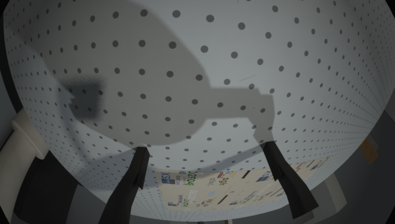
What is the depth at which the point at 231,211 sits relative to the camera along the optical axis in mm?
294

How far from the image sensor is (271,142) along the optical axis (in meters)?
0.103

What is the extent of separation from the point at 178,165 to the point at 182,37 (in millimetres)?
107

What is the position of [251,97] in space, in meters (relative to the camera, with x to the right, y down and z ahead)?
(0.032, -0.009, 0.077)

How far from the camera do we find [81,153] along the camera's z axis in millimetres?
115

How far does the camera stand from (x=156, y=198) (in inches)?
7.59

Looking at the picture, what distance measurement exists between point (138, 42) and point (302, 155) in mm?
197

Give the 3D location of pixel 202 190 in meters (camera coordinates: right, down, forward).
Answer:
(0.007, 0.107, 0.165)

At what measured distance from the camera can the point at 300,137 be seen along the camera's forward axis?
105mm

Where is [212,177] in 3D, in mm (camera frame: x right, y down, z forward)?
(17, 73, 139)

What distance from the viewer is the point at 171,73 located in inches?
2.64

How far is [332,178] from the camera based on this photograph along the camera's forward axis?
4.163ft

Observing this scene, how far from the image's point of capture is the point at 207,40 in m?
0.057

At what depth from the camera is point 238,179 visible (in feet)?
0.484
